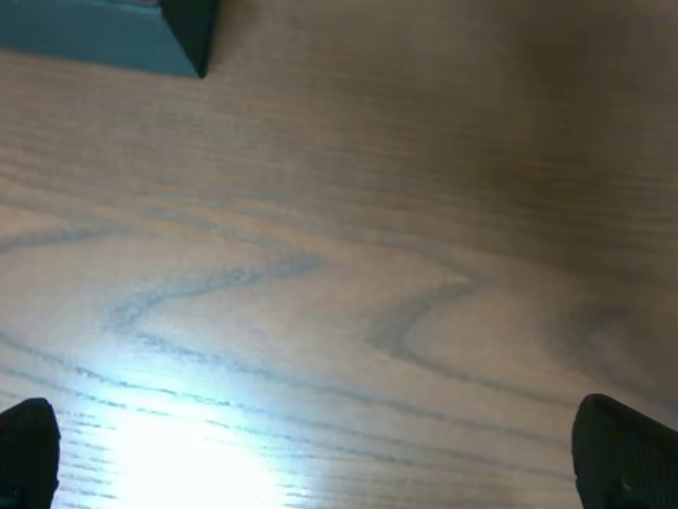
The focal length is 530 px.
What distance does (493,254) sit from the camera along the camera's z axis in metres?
0.280

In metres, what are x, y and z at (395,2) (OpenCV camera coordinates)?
(0.030, -0.135, 0.282)

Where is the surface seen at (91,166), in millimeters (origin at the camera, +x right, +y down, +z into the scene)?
(-132, -47, 272)

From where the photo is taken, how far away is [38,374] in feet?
0.879

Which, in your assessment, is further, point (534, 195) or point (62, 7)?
point (534, 195)

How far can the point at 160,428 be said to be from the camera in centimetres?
27.0

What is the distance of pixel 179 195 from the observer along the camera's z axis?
27.4 cm

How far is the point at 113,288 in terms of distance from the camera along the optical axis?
271 millimetres

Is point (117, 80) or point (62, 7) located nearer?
point (62, 7)

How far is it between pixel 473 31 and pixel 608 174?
104 mm

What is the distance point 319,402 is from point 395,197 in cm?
11.4

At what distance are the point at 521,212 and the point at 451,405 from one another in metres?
0.107

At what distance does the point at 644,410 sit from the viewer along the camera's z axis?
28.1cm

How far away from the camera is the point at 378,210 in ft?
0.913

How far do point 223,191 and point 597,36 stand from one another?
8.50 inches

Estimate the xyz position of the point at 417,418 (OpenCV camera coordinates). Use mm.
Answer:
(40, 85, 276)

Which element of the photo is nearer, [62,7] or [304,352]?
[62,7]

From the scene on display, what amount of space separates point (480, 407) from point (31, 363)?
23.5 cm

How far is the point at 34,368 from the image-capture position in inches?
10.55

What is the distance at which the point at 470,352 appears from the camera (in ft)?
0.912

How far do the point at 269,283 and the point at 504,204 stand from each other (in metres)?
0.130
